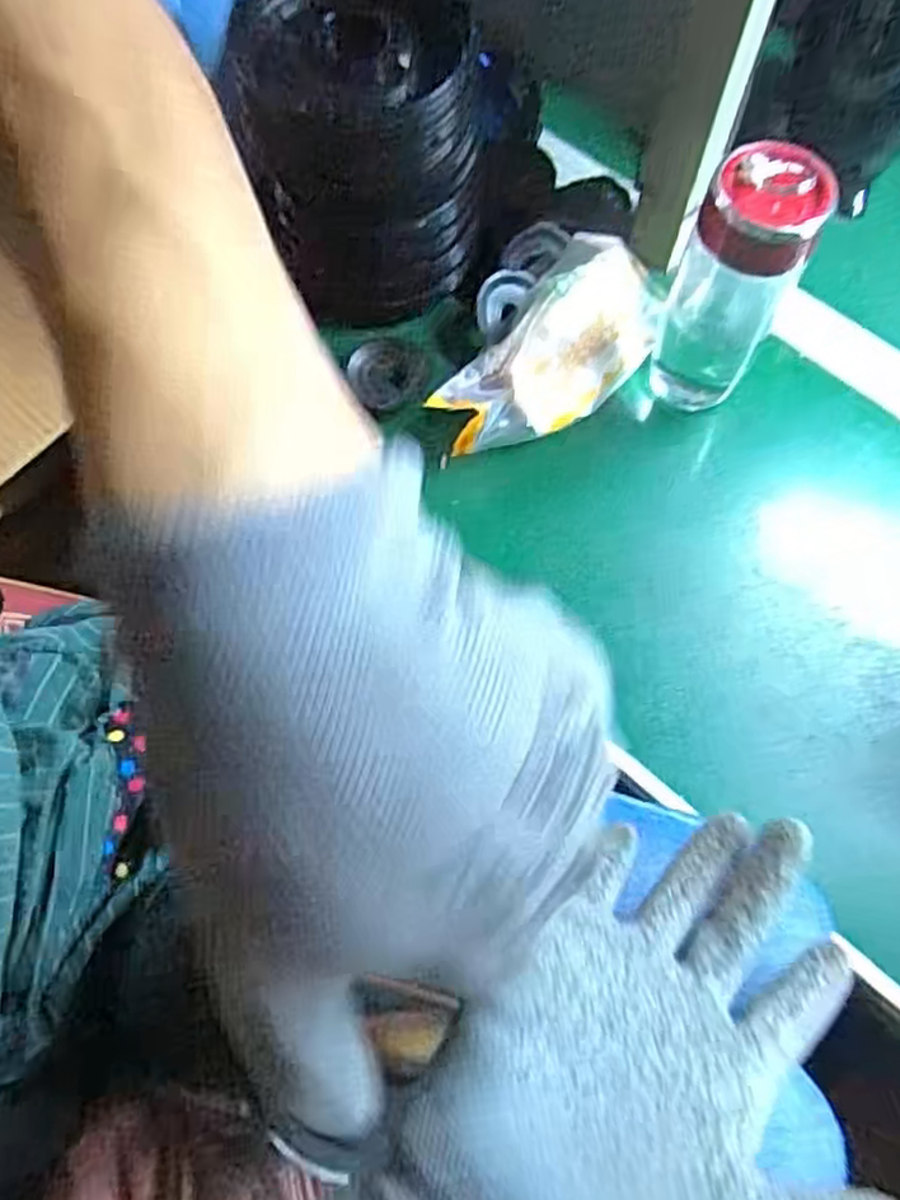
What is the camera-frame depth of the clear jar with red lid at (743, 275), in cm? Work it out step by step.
Edges: (799, 146), (666, 405)
Real span across the line of sight ≈ 18.7 cm
Span in the image = √((799 − 666)² + (405 − 146)²) = 291 px
Focal length ≈ 840 px
Distance from the camera = focal length × real span / span in the image = 840 × 18.7 / 291 = 54.0 cm
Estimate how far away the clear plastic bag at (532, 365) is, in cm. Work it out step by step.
Edges: (635, 258), (453, 456)
Real span across the line of sight ≈ 18.8 cm
Span in the image = √((635 − 453)² + (456 − 258)²) = 269 px
Distance from the camera = focal length × real span / span in the image = 840 × 18.8 / 269 = 58.7 cm
